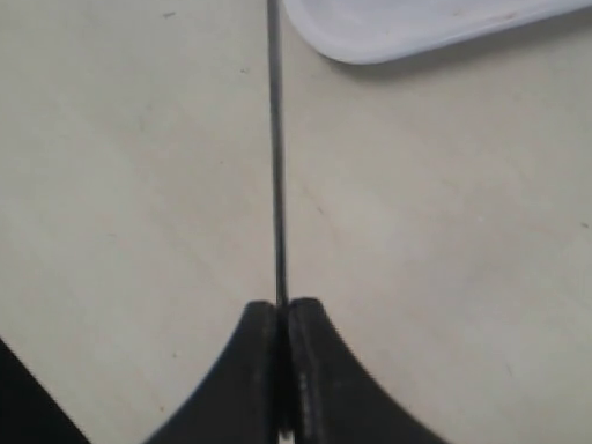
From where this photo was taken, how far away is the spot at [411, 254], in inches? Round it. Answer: Maybe 9 in.
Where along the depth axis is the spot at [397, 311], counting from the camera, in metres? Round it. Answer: Around 0.22 m.
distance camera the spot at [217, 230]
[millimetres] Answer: I'd estimate 236 mm.
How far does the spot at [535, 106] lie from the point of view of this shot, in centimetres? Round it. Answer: 21 cm.
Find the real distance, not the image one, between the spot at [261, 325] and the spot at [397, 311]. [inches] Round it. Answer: It's about 5 in.
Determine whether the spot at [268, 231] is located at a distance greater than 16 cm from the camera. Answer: Yes.
